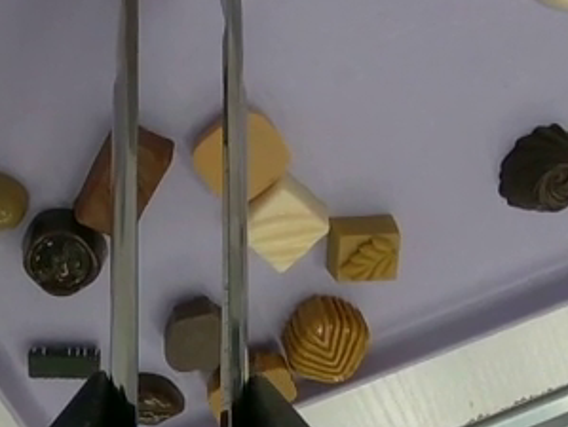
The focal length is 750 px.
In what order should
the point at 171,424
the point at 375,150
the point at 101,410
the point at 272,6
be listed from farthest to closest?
the point at 171,424 > the point at 375,150 > the point at 272,6 > the point at 101,410

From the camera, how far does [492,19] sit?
9.82 inches

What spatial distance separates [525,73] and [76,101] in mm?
145

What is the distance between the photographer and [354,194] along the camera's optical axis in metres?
0.265

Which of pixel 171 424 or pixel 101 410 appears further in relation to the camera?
pixel 171 424

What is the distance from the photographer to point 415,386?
1.010 feet

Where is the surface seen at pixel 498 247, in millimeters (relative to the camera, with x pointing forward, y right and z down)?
(286, 78, 13)

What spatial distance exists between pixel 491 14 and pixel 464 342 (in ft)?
0.387

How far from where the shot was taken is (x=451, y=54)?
0.251 metres

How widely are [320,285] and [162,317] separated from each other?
0.059 meters

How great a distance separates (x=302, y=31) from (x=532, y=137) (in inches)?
3.45

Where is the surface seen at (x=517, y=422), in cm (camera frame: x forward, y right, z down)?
(32.5, 10.0, 9.0)

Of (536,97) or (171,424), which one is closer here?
(536,97)

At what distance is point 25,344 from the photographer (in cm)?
26.5

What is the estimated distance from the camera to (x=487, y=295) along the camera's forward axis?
0.964 feet

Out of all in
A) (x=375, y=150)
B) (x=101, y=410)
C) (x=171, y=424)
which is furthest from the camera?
(x=171, y=424)

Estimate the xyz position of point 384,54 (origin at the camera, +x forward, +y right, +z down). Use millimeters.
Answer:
(247, 31, -49)

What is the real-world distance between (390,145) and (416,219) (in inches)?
1.21

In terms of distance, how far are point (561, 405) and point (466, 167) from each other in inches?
4.95

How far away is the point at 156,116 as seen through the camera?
24.1 centimetres

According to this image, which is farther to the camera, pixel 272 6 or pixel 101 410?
pixel 272 6

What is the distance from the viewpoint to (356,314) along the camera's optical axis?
275 millimetres

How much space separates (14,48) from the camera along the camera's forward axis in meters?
0.224
